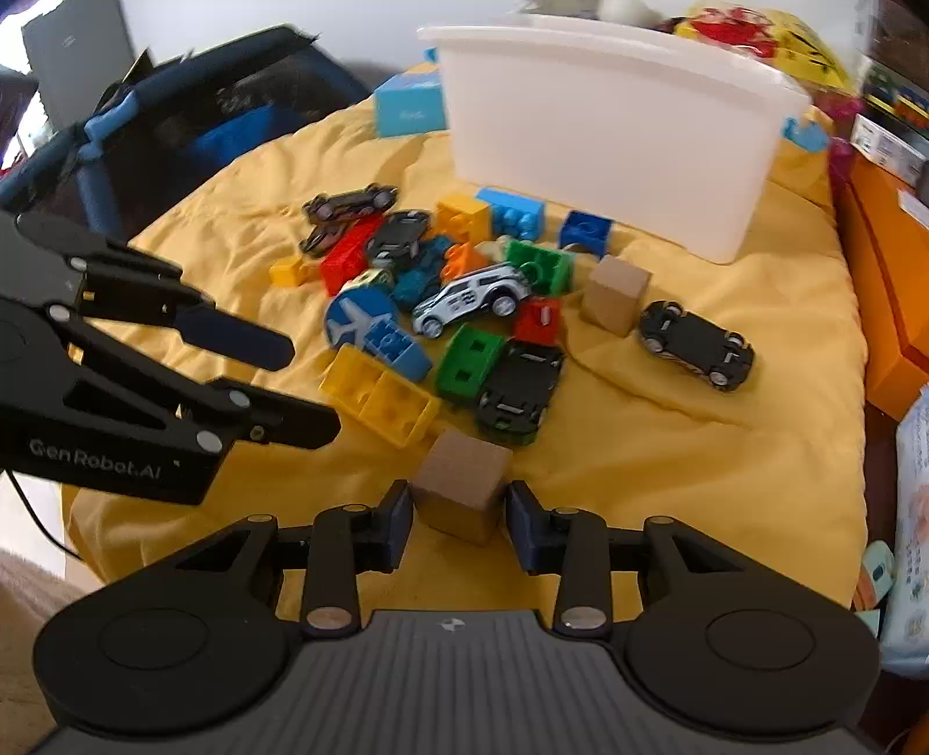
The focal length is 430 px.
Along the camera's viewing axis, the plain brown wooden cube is 5.1 inches out.
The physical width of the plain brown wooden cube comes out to 1.1 inches.
